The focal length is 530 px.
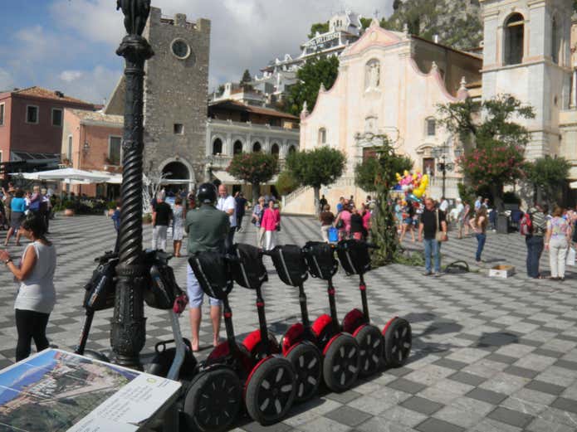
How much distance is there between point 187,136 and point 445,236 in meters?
37.3

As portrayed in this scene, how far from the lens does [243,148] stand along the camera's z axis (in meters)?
51.4

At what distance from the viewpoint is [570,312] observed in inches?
352

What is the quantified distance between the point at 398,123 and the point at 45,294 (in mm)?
37372

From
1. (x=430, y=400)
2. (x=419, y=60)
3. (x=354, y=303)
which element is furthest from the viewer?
(x=419, y=60)

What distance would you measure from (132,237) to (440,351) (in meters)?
4.10

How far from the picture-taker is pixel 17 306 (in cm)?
468

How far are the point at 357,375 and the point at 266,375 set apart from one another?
1.29 metres

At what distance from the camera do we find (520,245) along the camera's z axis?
20940 millimetres

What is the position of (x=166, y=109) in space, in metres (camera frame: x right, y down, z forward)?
(-10.60, -9.30, 45.66)

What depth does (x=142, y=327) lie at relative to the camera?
4.13m

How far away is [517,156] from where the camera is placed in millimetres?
29456

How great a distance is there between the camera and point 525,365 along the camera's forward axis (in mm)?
5965

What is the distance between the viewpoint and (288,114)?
196 feet

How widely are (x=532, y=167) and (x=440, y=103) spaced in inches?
332

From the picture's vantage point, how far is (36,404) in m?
2.73

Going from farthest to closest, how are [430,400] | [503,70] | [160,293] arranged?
[503,70]
[430,400]
[160,293]

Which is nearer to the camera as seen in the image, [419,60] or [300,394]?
[300,394]

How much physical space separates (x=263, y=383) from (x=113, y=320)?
1.29 m

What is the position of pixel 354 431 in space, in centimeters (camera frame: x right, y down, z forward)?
(52, 171, 418)

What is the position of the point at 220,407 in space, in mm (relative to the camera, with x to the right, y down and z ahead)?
(-512, 1442, 3957)

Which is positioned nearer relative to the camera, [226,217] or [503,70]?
[226,217]

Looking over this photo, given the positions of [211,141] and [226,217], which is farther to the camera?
[211,141]
